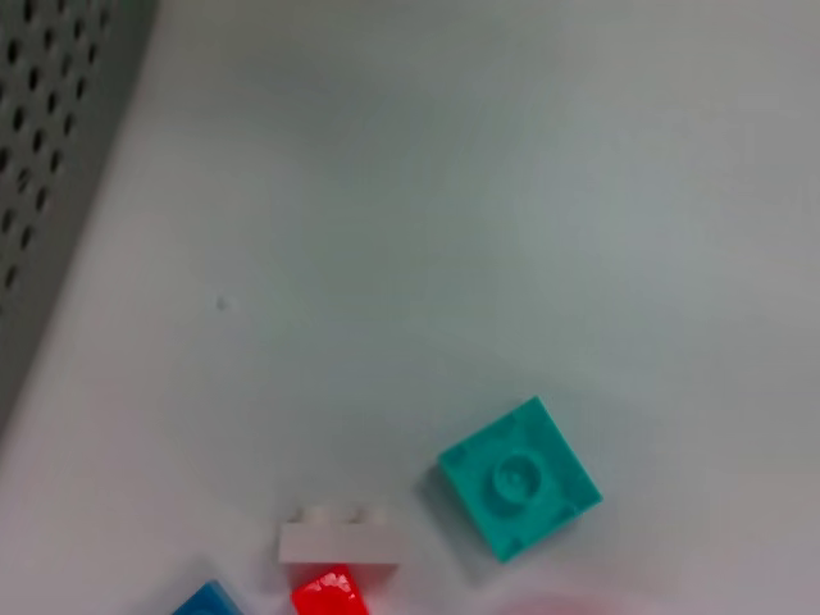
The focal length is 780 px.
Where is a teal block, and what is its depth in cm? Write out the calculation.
Pixel: (516, 474)
Edge pixels: (487, 427), (552, 532)
Span in the image = √((552 − 487)² + (532 − 427)²) = 123 px
True span ≈ 3.1 cm
Distance = focal length × true span / span in the image = 780 × 3.1 / 123 = 19.7 cm
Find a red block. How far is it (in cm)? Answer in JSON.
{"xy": [335, 595], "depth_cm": 19.7}
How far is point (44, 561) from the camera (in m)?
0.204
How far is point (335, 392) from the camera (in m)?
0.217
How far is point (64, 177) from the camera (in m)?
0.196
